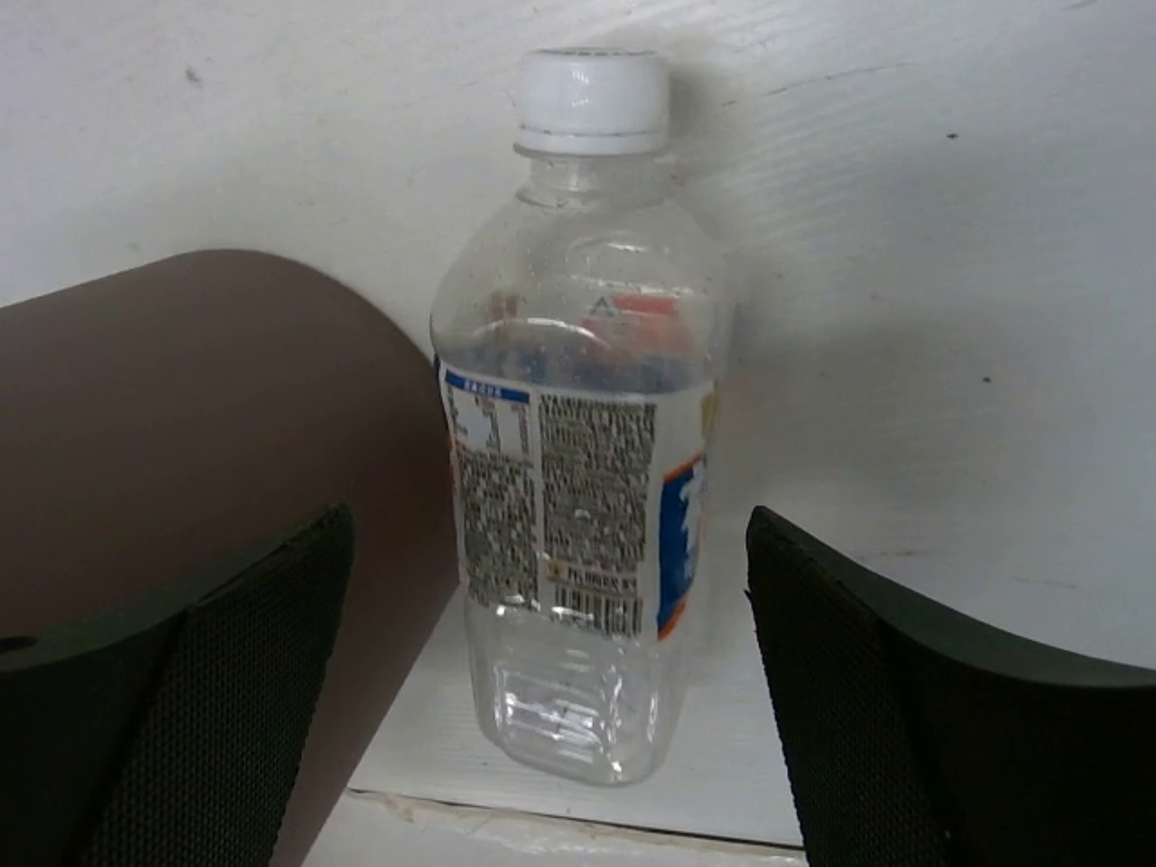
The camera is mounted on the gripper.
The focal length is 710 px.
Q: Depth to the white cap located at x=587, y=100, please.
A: ~135 millimetres
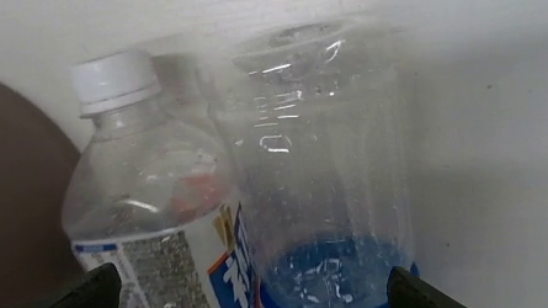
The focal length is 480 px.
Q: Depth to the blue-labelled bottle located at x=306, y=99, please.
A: ~195 millimetres
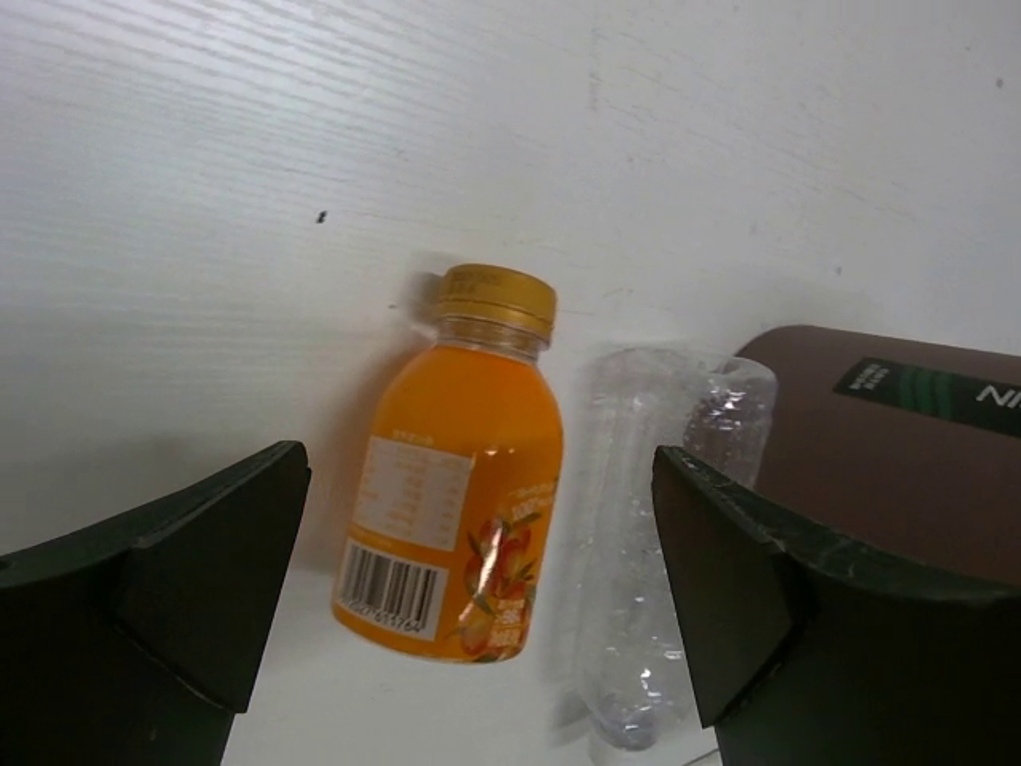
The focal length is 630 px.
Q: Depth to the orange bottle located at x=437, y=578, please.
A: ~168 millimetres
